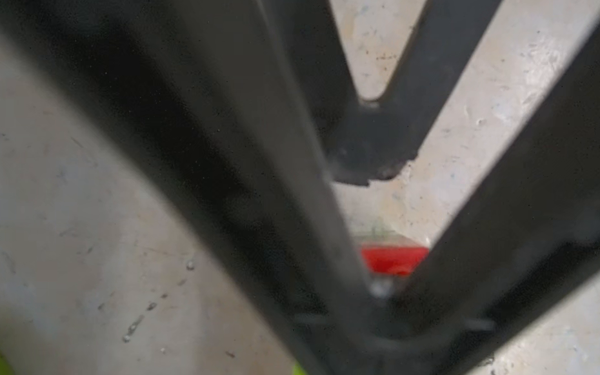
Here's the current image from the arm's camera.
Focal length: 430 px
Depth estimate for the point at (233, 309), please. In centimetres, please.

Maybe 14.9 centimetres.

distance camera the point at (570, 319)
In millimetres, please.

140 millimetres from the camera.

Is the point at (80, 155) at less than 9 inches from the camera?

Yep.

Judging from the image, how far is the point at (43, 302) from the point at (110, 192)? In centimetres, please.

Roughly 4.0 centimetres in a straight line.

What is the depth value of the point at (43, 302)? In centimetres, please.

Somewhere near 15.4 centimetres.

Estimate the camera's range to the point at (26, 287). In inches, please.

Somewhere near 6.1 inches.

